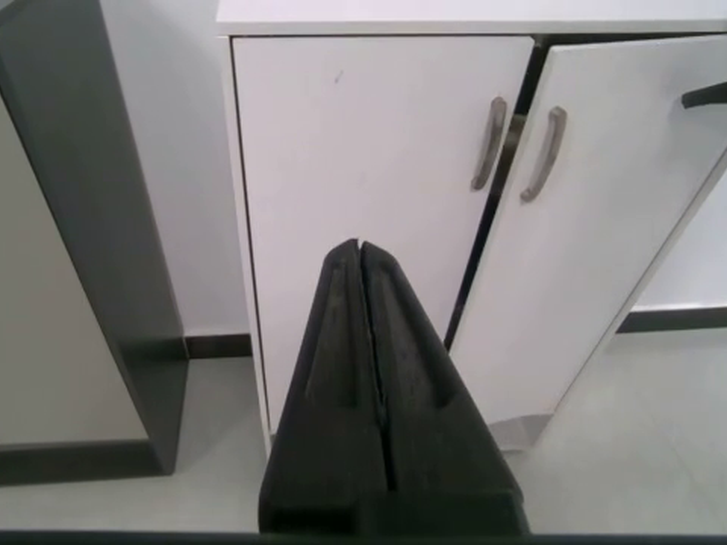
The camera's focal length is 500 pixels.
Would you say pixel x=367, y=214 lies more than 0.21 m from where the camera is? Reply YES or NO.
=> YES
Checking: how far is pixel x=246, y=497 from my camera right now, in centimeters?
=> Roughly 79.2 cm
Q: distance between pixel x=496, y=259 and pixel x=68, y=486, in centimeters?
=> Roughly 75.7 cm
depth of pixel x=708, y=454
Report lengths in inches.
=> Roughly 36.9 in
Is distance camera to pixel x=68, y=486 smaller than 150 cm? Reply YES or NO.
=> YES
